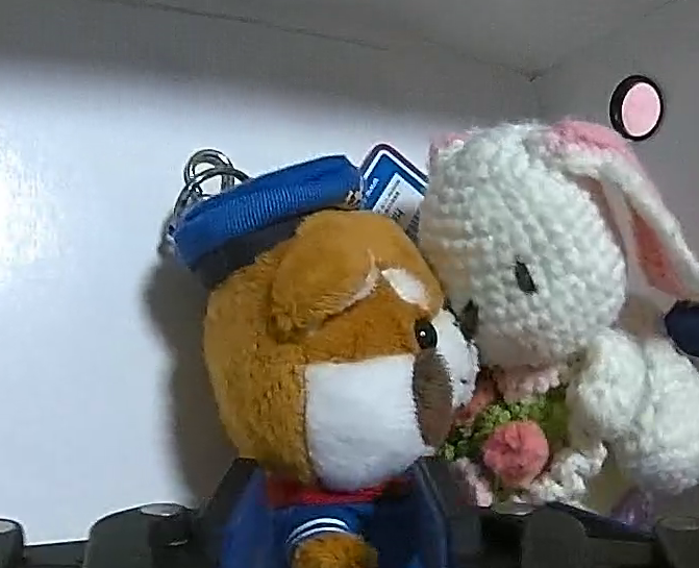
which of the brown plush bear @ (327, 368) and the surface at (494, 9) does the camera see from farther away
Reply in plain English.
My answer is the surface at (494, 9).
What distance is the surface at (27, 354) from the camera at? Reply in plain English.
Estimated at 0.178 m.
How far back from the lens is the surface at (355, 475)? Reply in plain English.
I'd say 0.145 m.
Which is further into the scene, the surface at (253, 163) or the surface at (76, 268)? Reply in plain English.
The surface at (253, 163), it's more distant.
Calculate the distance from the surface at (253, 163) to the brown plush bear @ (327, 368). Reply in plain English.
Somewhere around 0.092 m.
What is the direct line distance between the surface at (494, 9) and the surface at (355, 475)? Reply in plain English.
Close to 0.167 m.
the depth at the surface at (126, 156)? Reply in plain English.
Estimated at 0.202 m.
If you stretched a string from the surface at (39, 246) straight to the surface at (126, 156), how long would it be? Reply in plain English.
approx 0.035 m
